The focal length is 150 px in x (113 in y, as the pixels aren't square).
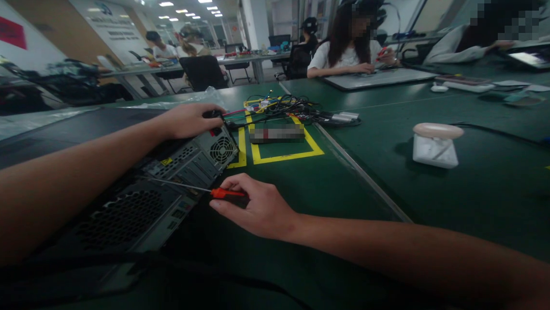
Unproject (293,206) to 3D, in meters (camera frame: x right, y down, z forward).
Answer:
(0.035, 0.130, 0.297)

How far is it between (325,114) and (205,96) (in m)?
0.483

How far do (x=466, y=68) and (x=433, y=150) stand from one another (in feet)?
4.610

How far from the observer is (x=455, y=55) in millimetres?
916

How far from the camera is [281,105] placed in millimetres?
616

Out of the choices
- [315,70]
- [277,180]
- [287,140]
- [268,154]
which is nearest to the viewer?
[277,180]

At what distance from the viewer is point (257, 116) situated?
0.607 metres

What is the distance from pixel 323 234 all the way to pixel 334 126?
41.0 cm

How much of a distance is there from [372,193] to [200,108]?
376 millimetres

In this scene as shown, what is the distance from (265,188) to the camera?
21.3cm

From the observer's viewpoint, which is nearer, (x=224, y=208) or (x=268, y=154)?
(x=224, y=208)

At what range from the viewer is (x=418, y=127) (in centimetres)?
38.7

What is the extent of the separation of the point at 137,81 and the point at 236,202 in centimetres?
368.8

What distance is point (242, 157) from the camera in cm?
42.0

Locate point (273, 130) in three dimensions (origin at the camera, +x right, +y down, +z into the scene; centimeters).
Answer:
(-0.5, -10.3, 48.1)

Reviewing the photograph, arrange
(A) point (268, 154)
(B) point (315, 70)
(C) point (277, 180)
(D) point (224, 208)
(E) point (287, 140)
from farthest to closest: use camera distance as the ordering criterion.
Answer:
(B) point (315, 70) → (E) point (287, 140) → (A) point (268, 154) → (C) point (277, 180) → (D) point (224, 208)

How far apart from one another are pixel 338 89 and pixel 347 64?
405mm

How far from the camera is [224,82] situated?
2.217m

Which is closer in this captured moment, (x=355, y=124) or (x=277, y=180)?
(x=277, y=180)

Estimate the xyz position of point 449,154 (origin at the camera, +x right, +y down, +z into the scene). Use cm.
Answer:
(37.5, -0.3, 33.0)

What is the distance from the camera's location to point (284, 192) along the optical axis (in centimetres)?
31.9

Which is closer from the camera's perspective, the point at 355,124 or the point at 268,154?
the point at 268,154

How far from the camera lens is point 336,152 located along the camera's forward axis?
398 millimetres
